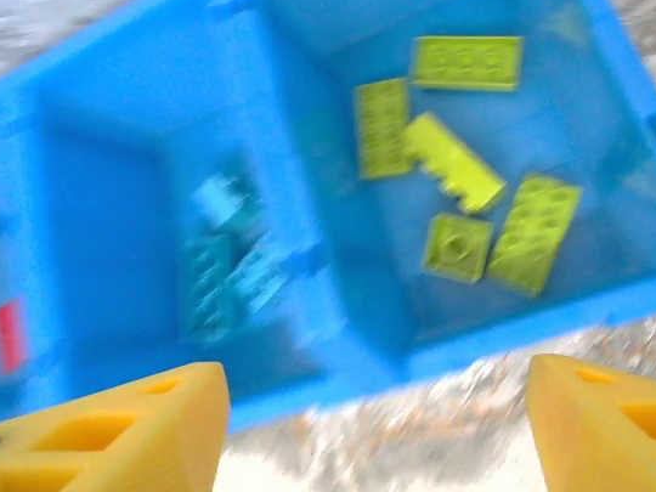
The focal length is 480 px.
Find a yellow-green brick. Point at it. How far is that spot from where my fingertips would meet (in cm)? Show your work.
Where the fingertips would meet: pixel (376, 380), depth ≈ 9.3 cm
Yellow-green brick: pixel (382, 102), depth ≈ 31.1 cm
Forward = object depth - fingertip depth = 31.1 - 9.3 = 21.8 cm
Right of the fingertips ≈ 0.6 cm
Down from the fingertips ≈ -10.0 cm
Straight-line distance = sqrt(forward^2 + right^2 + down^2) = sqrt(21.8^2 + 0.6^2 + (-10.0)^2) = 24.0 cm
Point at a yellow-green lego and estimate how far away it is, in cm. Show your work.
Location: (484, 63)
Opposite edges: (414, 63), (520, 63)
Size in the image = 520 - 414 = 106 px
Real size ≈ 6.5 cm
Depth = focal length * real size / size in the image = 480 * 6.5 / 106 = 29.4 cm
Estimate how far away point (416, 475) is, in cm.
28.0
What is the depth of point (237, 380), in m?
0.32
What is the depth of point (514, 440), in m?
0.27
